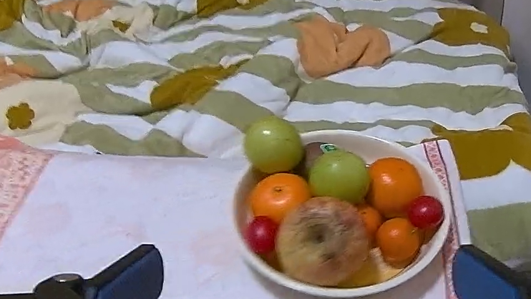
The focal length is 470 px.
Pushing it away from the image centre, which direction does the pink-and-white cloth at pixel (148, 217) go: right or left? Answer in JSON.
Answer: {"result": "left"}
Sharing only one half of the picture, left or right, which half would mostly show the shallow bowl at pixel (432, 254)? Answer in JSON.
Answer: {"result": "right"}
